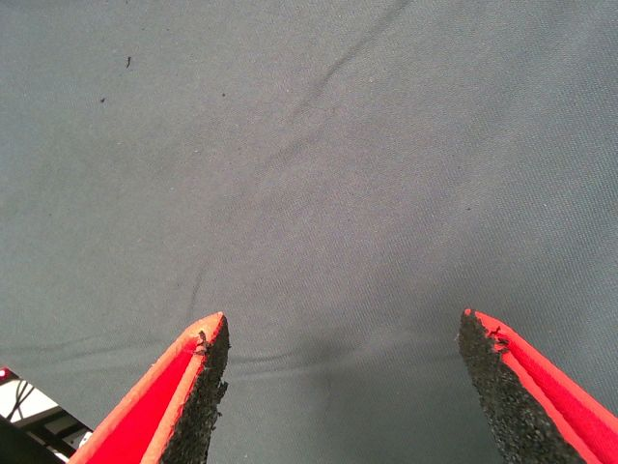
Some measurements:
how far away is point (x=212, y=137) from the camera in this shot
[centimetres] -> 17.4 centimetres
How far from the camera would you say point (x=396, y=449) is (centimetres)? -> 16.7 centimetres
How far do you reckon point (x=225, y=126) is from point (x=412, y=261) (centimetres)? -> 10.5 centimetres
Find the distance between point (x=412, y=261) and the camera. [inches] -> 6.4 inches
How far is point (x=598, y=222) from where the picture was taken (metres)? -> 0.149 metres
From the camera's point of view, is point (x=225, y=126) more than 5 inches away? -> yes
